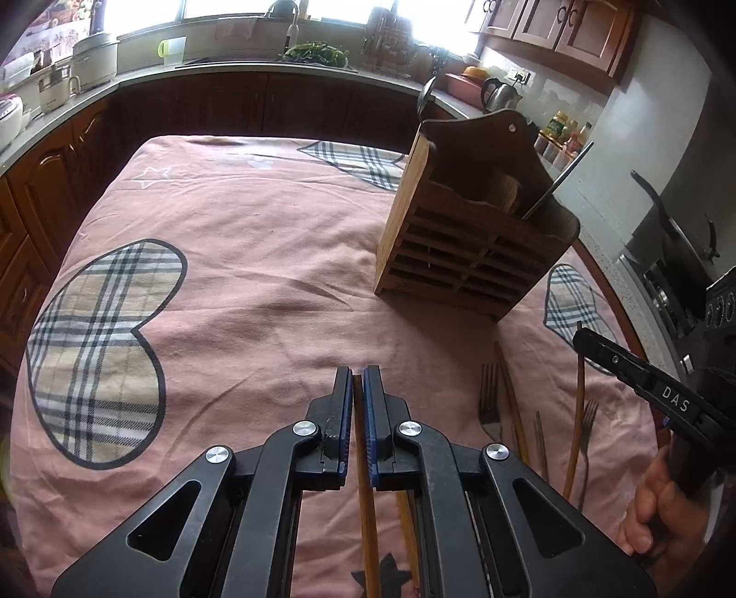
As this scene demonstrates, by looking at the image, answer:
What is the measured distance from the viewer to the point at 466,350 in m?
0.239

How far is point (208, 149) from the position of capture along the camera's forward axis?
34.9 cm

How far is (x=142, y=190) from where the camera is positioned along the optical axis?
0.264 m

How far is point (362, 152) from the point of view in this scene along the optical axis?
43.3 centimetres

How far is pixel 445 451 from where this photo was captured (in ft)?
0.217

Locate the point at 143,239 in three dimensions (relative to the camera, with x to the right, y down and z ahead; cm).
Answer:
(-20.8, -6.2, 21.9)

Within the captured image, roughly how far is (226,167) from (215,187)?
0.055 meters

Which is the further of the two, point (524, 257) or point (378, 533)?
point (524, 257)

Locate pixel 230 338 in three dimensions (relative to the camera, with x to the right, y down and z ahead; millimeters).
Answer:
(-89, 26, 189)

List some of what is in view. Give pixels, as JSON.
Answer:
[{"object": "chopstick", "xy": [363, 460]}]

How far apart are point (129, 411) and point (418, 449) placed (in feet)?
0.595

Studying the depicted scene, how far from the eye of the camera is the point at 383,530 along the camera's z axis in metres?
0.135

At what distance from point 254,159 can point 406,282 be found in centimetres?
28.4

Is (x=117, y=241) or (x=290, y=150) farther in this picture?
(x=290, y=150)

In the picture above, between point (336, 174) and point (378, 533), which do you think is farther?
point (336, 174)

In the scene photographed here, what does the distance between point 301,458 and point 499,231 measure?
0.196 metres

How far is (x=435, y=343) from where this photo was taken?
23.5cm

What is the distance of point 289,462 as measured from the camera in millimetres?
63
